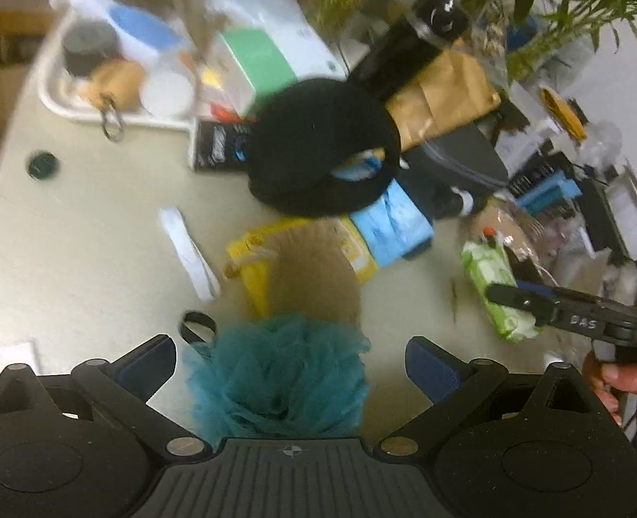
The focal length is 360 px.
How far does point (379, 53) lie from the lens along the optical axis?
1.172ft

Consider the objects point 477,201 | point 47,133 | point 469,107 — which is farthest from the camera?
point 477,201

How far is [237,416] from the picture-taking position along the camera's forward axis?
0.198 meters

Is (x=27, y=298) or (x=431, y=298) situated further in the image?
(x=431, y=298)

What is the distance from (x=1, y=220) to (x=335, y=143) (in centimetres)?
28.9

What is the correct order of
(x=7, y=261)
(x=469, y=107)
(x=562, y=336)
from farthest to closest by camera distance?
(x=562, y=336) → (x=469, y=107) → (x=7, y=261)

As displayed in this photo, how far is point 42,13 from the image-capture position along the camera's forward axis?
0.371 m

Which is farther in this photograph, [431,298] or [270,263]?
[431,298]

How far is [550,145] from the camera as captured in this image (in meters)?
0.594

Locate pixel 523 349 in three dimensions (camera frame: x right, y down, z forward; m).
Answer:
(0.356, 0.156, 0.537)

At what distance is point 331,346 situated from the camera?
228mm

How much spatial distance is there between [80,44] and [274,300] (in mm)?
323

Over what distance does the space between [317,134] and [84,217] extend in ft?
0.681

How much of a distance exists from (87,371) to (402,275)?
1.304ft

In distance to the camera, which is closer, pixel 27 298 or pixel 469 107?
pixel 27 298

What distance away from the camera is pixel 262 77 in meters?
0.317

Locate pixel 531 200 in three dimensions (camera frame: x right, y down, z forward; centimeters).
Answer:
(46.0, -12.2, 67.1)

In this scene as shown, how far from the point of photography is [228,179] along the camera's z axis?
349 mm

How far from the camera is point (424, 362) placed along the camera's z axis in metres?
0.122

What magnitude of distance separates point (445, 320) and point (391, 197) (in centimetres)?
18.0

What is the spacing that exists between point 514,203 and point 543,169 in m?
0.105

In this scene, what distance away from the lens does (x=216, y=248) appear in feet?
1.033

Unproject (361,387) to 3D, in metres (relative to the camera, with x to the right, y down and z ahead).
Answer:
(0.029, 0.084, 0.226)
